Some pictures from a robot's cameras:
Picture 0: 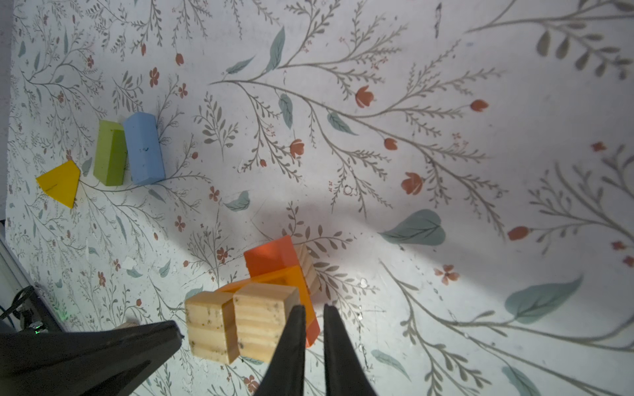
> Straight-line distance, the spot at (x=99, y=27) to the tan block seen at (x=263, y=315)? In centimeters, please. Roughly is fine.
Approximately 35 centimetres.
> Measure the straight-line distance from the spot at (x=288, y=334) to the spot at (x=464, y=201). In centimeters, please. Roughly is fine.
Approximately 10 centimetres.
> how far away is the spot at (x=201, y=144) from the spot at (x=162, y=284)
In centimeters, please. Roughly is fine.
Approximately 15 centimetres.
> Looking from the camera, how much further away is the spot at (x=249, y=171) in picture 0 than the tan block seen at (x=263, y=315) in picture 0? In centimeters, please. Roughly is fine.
Approximately 7 centimetres.
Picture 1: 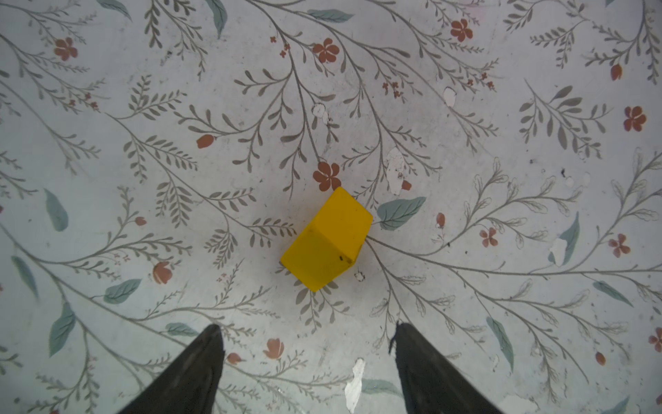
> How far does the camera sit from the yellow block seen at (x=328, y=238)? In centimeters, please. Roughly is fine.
Approximately 12 centimetres.
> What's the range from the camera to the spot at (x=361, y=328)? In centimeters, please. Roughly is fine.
Approximately 15 centimetres.
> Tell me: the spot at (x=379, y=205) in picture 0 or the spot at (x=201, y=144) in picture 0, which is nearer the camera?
The spot at (x=379, y=205) in picture 0.
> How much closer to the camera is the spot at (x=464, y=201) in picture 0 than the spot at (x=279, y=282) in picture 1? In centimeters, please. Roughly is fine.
3 centimetres.
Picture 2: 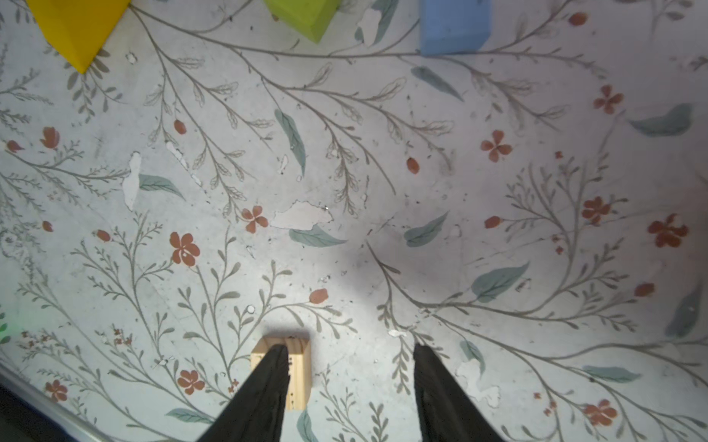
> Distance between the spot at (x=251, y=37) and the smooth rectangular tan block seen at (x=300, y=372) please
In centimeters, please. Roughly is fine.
Approximately 17 centimetres.
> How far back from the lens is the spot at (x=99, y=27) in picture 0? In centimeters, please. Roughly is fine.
Approximately 25 centimetres.
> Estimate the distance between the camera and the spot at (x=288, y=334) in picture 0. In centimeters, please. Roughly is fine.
Approximately 7 centimetres.
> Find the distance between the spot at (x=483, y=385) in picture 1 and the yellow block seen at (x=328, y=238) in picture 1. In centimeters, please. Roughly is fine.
Approximately 14 centimetres.
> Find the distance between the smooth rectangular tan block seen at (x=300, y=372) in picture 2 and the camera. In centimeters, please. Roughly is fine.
Approximately 14 centimetres.
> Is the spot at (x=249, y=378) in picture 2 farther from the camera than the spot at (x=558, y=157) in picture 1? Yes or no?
No.
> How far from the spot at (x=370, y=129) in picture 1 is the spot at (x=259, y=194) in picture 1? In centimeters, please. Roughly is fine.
Approximately 8 centimetres.
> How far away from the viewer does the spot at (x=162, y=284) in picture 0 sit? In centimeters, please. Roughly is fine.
Approximately 23 centimetres.
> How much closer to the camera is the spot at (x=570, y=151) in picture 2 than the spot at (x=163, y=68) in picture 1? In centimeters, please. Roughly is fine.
2 centimetres.
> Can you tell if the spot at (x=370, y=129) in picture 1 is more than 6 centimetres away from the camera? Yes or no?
Yes.
